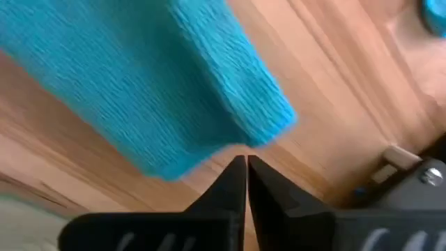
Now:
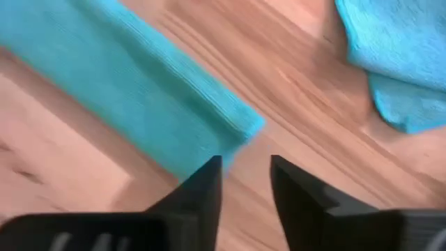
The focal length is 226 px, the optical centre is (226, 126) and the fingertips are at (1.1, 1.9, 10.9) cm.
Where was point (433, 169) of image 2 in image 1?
[439, 92]
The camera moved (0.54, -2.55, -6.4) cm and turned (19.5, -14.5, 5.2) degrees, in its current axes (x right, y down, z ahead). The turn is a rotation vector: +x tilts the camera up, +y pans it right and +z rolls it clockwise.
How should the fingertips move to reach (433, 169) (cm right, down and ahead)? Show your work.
Match in image 1: (439, 92)
Lens distortion: small
Corrected for the turn = (439, 92) rotated by (-19.5, 14.5, -5.2) degrees = (578, 142)
Parallax in x = 578 - 433 = 145 px
Pixels from centre = 578 - 226 = 352 px
Depth = (focal length * move right - pixels from centre * move ahead) / parallax = (226 * 0.54 - 352 * (-6.4)) / 145 = (122.04 - (-2252.8)) / 145 = 2374.84 / 145 = 16.4 cm
Right of the camera ~ 15.2 cm
Down from the camera ~ 3.1 cm
Offset = (right, down, depth) - fingertips = (15.2, 3.1, 16.4) - (1.1, 1.9, 10.9) = (14.1, 1.2, 5.5) cm
Between the fingers? no
